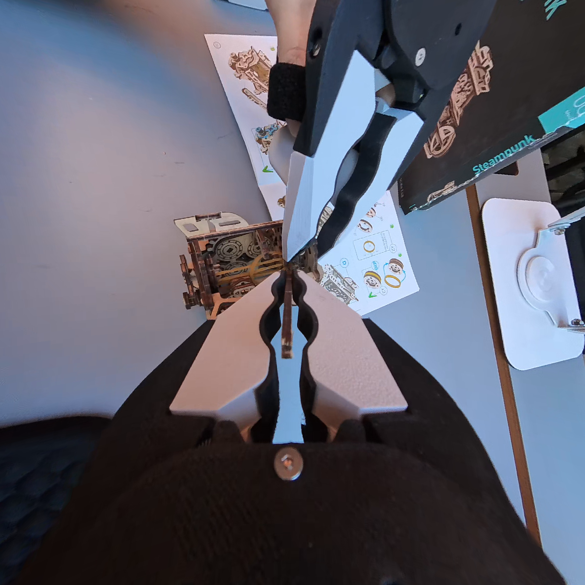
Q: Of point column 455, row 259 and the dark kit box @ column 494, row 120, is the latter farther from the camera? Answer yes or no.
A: No.
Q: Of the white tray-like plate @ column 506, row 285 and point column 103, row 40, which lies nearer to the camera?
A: point column 103, row 40
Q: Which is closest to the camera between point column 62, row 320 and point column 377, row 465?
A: point column 377, row 465
